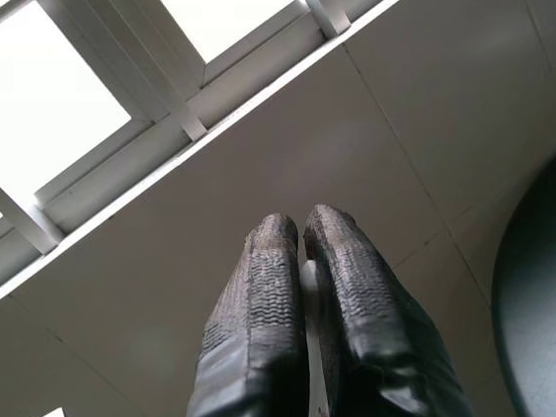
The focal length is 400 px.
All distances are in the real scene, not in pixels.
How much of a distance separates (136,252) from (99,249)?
34 mm

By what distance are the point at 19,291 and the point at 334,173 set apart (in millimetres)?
316

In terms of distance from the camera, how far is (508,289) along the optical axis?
14.30 inches

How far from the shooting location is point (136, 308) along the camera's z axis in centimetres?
39.1

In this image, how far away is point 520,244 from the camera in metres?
0.397

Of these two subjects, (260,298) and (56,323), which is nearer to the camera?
(260,298)

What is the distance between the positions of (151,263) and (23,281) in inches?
4.54

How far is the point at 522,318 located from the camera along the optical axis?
0.333 metres

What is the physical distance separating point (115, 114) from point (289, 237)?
1.367ft

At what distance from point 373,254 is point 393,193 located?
0.364 meters

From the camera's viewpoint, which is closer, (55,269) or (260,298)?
(260,298)

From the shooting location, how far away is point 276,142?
38.3cm

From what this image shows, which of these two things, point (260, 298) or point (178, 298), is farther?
point (178, 298)

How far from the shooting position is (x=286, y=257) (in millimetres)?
74

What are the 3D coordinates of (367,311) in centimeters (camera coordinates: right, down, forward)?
(1.4, 1.6, 6.2)

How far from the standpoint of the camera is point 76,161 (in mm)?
432

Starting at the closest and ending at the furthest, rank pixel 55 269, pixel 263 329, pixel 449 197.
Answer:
pixel 263 329, pixel 55 269, pixel 449 197

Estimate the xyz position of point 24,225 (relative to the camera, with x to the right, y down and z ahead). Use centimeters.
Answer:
(-25.7, 1.8, 39.9)

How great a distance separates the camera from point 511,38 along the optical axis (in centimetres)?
41.3

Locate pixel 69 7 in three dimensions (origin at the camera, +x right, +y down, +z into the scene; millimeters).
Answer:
(-206, -198, 384)

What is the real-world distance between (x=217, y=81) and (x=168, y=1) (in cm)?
9.6

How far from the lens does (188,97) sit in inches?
16.63

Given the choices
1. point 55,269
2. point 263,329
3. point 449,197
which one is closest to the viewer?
point 263,329
